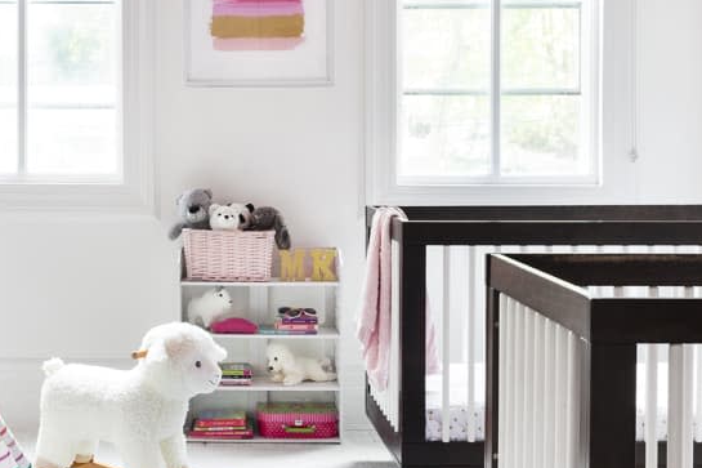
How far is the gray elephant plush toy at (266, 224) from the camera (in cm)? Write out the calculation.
Edge pixels: (248, 204), (288, 249)
True size ≈ 20.8 cm
Apparent size = √((288 − 248)² + (249 − 204)²) = 60 px
Focal length ≈ 1150 px
Depth = focal length × true size / apparent size = 1150 × 20.8 / 60 = 398.7 cm
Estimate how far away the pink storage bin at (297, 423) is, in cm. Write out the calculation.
Edge pixels: (255, 421), (339, 423)
True size ≈ 28.2 cm
Apparent size = √((339 − 255)² + (423 − 421)²) = 84 px
Depth = focal length × true size / apparent size = 1150 × 28.2 / 84 = 386.1 cm
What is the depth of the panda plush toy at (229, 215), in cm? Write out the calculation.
Edge pixels: (208, 217), (250, 217)
True size ≈ 14.1 cm
Apparent size = 250 − 208 = 42 px
Depth = focal length × true size / apparent size = 1150 × 14.1 / 42 = 386.1 cm
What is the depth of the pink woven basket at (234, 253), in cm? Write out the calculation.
Edge pixels: (182, 256), (276, 257)
True size ≈ 31.4 cm
Apparent size = √((276 − 182)² + (257 − 256)²) = 94 px
Depth = focal length × true size / apparent size = 1150 × 31.4 / 94 = 384.1 cm
